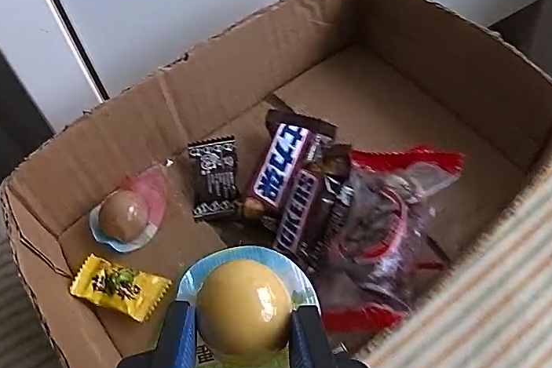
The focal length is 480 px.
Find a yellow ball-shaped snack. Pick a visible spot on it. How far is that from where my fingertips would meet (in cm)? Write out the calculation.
Where the fingertips would meet: pixel (238, 330), depth ~ 12.9 cm
Yellow ball-shaped snack: pixel (243, 307), depth ~ 11.5 cm
Forward = object depth - fingertip depth = 11.5 - 12.9 = -1.4 cm
Right of the fingertips ~ 0.1 cm
Down from the fingertips ~ -1.0 cm
Distance = sqrt(forward**2 + right**2 + down**2) = sqrt((-1.4)**2 + 0.1**2 + (-1.0)**2) = 1.7 cm
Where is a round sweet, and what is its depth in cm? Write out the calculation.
Location: (122, 215)
Edges: (106, 234), (142, 197)
Apparent size = sqrt((142 - 106)**2 + (234 - 197)**2) = 52 px
Physical size ~ 2.9 cm
Distance = focal length * physical size / apparent size = 480 * 2.9 / 52 = 26.8 cm
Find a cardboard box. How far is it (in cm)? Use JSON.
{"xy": [361, 52], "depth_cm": 31.5}
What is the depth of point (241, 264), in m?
0.12
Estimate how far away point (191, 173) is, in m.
0.29
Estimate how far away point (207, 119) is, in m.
0.29
